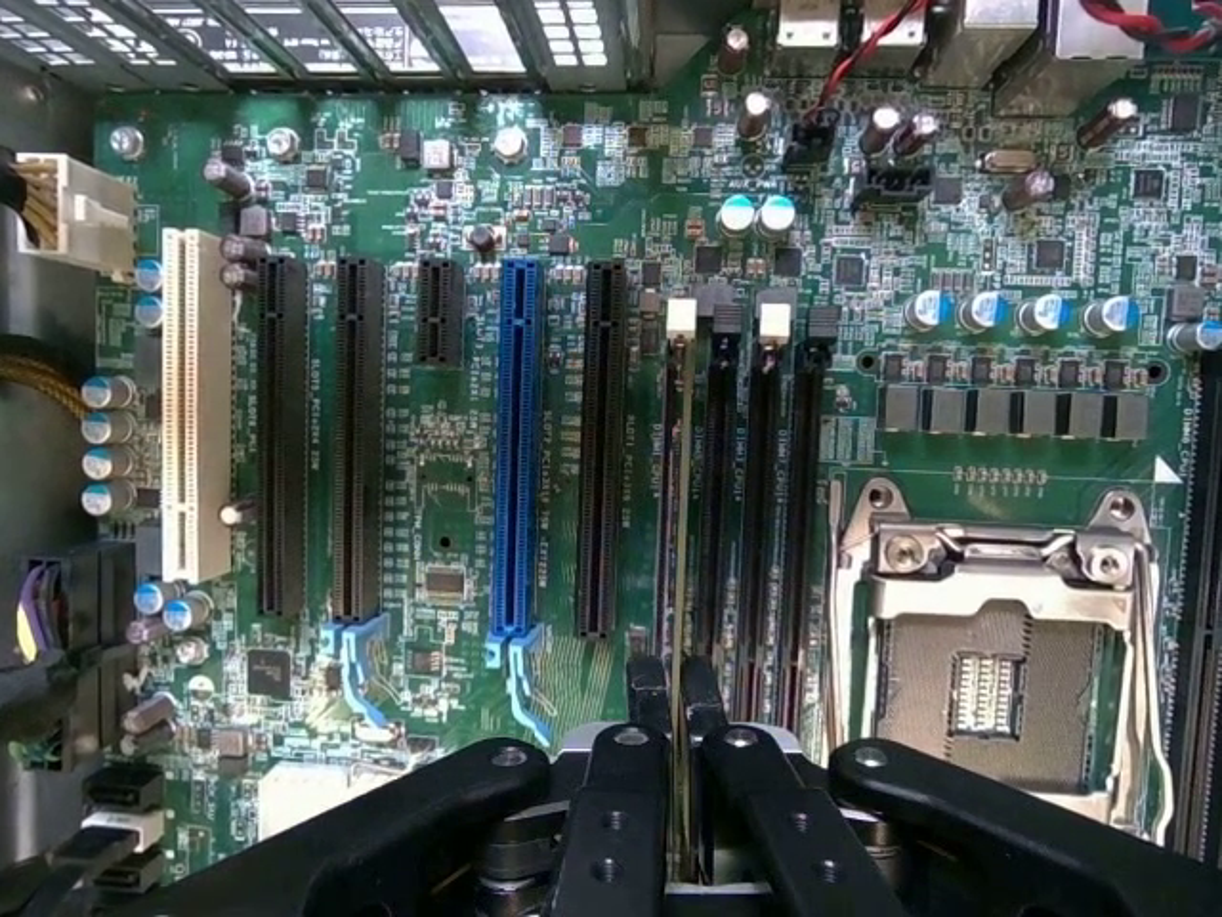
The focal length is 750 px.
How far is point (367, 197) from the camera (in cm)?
18.9
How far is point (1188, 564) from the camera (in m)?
0.177
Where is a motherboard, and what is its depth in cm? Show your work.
Position in the image: (493, 396)
Edges: (87, 458), (1195, 419)
Apparent size = √((1195 - 87)² + (458 - 419)²) = 1109 px
Actual size ≈ 27.2 cm
Distance = focal length · actual size / apparent size = 750 · 27.2 / 1109 = 18.4 cm
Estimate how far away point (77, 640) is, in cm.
17.9
